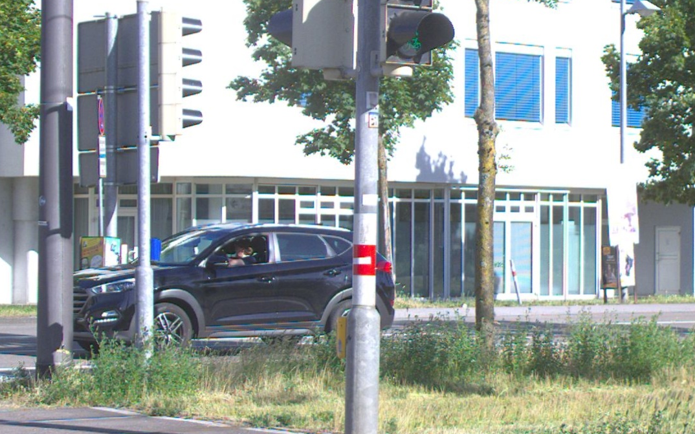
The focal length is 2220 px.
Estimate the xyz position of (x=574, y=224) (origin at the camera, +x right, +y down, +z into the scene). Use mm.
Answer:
(5948, 182, 57932)

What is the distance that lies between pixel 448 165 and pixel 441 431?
126 feet

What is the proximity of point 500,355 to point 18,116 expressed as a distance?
2582 centimetres

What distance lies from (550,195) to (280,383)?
45907 millimetres

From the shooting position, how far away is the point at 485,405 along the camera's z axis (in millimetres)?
18421

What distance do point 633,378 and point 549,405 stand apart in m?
3.89

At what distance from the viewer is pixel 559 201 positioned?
57614 millimetres

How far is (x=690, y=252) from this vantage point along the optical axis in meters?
63.0

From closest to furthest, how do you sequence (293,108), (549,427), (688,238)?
(549,427)
(293,108)
(688,238)

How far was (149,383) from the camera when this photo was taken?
62.0 ft

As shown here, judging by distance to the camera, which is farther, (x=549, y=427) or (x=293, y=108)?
(x=293, y=108)

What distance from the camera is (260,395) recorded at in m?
19.1

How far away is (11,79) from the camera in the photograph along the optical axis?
43072mm

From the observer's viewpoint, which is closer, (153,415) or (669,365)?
(153,415)

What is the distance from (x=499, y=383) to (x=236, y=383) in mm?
2557

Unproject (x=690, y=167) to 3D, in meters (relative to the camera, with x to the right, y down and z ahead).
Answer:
(7.56, -1.08, 48.69)

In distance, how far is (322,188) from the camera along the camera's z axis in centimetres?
5275

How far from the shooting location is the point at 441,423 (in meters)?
16.4

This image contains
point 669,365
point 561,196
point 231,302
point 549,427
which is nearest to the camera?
point 549,427

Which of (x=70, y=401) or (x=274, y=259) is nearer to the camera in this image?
(x=70, y=401)

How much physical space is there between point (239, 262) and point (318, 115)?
83.2 ft

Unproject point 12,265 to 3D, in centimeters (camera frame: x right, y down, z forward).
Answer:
(-793, 114, 5267)

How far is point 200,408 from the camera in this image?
18.2 metres
